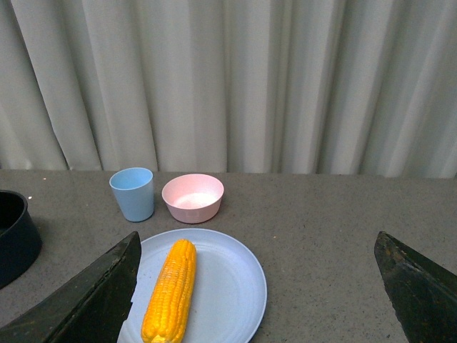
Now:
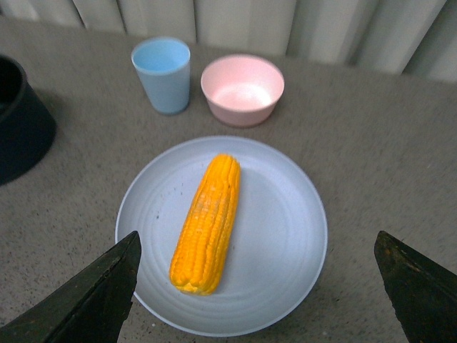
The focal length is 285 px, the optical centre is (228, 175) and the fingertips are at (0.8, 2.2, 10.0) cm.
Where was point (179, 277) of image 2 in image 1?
[149, 329]
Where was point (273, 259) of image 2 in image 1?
[228, 315]
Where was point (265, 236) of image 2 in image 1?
[221, 298]
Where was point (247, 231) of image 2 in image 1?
[205, 297]
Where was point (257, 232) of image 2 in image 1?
[214, 297]
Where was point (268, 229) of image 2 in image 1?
[222, 292]
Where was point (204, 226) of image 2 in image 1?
[167, 288]
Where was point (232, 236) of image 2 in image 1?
[193, 301]
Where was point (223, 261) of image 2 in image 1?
[185, 316]
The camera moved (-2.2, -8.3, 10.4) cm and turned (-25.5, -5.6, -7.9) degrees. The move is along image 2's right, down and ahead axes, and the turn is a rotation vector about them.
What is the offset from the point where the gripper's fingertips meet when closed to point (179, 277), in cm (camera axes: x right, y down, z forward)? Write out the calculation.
Match in image 1: (149, 329)
Lens distortion: small
Without the rotation = (149, 329) rotated by (25.5, 5.6, 7.9) degrees = (176, 180)
Shift in y = 180 - 277 = -97 px
Pixels from centre = 180 - 175 = 5 px
Depth = (focal length × move down - pixels from centre × move ahead) / shift = (285 × (-8.3) - 5 × 10.4) / (-97) = (-2365.5 - 52) / (-97) = -2417.5 / (-97) = 24.9 cm
Right of the camera = (x - centre x) × depth / focal length = (179 - 228) × 24.9 / 285 = -4.3 cm
Down from the camera = (y - centre y) × depth / focal length = (277 - 175) × 24.9 / 285 = 8.9 cm
From the fingertips = (right, down, depth) - fingertips = (-4.3, 8.9, 24.9) - (0.8, 2.2, 10.0) = (-5.1, 6.7, 14.9) cm
Between the fingers? no
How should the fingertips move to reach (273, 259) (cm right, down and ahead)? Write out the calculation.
Match in image 1: (228, 315)
Lens distortion: small
Without the rotation = (228, 315) rotated by (25.5, 5.6, 7.9) degrees = (246, 179)
Shift in y = 179 - 259 = -80 px
Pixels from centre = 179 - 175 = 4 px
Depth = (focal length × move down - pixels from centre × move ahead) / shift = (285 × (-8.3) - 4 × 10.4) / (-80) = (-2365.5 - 41.6) / (-80) = -2407.1 / (-80) = 30.1 cm
Right of the camera = (x - centre x) × depth / focal length = (273 - 228) × 30.1 / 285 = 4.8 cm
Down from the camera = (y - centre y) × depth / focal length = (259 - 175) × 30.1 / 285 = 8.9 cm
From the fingertips = (right, down, depth) - fingertips = (4.8, 8.9, 30.1) - (0.8, 2.2, 10.0) = (4.0, 6.7, 20.1) cm
Between the fingers? no
